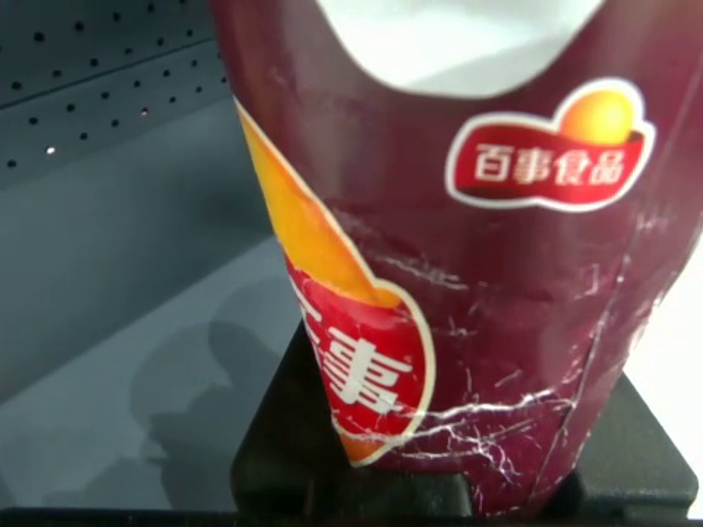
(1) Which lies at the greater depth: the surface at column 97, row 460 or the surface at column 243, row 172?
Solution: the surface at column 243, row 172
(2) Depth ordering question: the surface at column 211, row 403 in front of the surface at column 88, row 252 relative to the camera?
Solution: yes
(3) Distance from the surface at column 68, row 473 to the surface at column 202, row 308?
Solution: around 0.107 m
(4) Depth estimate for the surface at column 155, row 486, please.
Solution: around 0.233 m
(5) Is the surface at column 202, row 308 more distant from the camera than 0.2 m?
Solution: yes
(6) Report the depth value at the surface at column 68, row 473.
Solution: around 0.232 m
